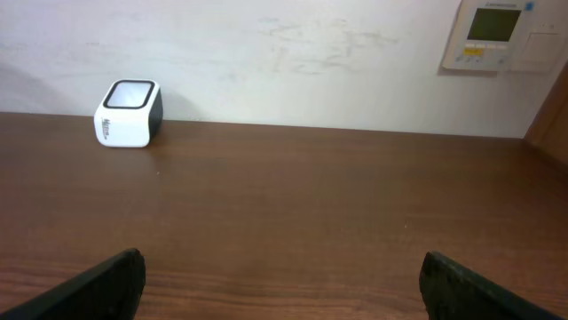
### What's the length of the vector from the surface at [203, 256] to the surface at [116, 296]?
24.1 centimeters.

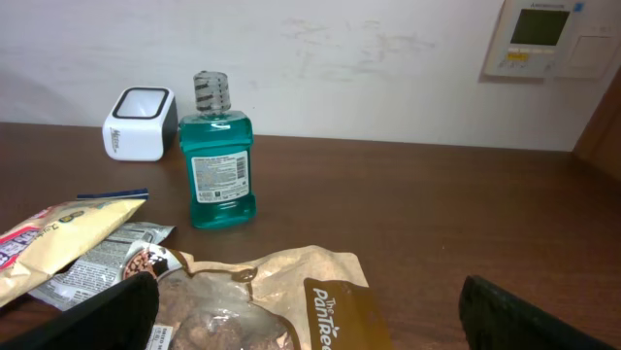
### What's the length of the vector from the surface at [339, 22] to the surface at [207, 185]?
37.2 centimeters.

